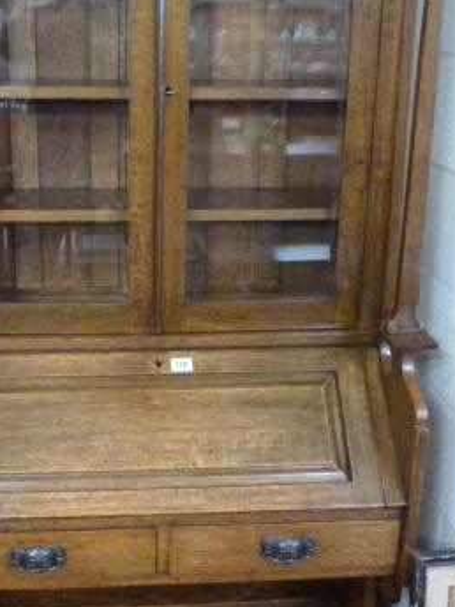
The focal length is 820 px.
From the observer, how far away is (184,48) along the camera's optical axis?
1373 millimetres

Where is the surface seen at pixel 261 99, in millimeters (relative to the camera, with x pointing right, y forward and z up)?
(61, 1478, 368)

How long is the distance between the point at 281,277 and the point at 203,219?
0.20 meters

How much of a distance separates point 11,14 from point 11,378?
0.65 meters

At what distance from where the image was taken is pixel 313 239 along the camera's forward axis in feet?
5.08

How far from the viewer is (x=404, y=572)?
149 centimetres

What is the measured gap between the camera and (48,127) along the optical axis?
1494 mm

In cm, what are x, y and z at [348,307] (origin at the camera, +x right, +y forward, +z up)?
(22, 154, -1)

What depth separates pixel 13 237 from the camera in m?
1.50

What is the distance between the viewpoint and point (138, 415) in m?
1.46

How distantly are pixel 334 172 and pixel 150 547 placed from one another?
2.43 ft

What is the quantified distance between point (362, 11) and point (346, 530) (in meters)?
0.89

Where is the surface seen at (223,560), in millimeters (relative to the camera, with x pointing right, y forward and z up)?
(-9, 1452, -448)

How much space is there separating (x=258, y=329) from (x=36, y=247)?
44cm

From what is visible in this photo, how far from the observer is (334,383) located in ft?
5.02

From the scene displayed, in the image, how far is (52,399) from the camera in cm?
145

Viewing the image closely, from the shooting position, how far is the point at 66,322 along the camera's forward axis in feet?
4.85

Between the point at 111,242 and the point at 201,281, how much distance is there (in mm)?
183
